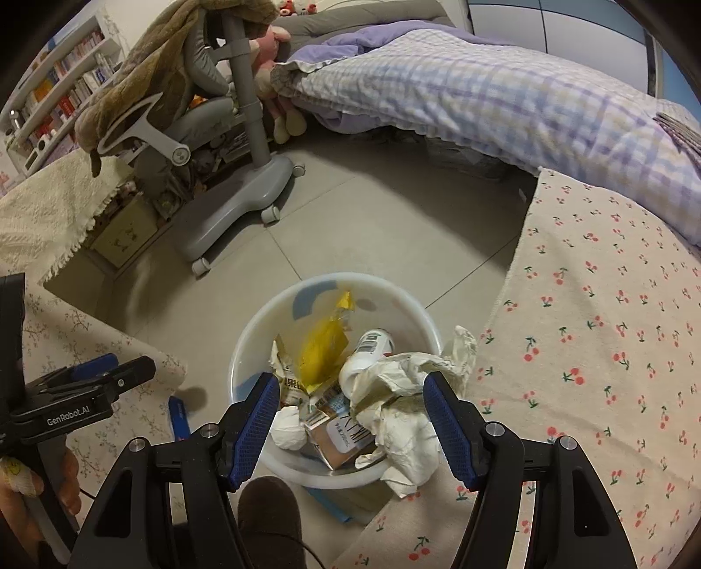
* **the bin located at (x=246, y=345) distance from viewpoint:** 9.3 inches
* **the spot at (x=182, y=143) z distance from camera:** 21.6 inches
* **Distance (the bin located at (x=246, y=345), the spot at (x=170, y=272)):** 38.7 inches
